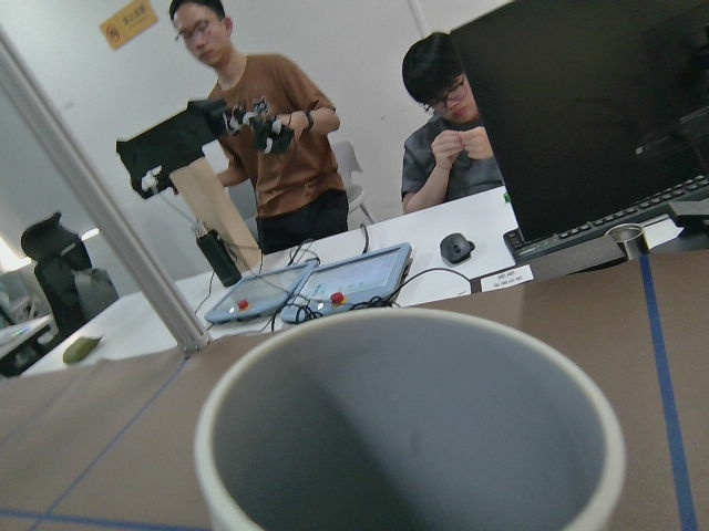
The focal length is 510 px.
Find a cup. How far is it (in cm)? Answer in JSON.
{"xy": [407, 417], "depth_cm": 15.3}
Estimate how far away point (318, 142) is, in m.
1.955
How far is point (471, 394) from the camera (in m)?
0.141
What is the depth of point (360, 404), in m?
0.150
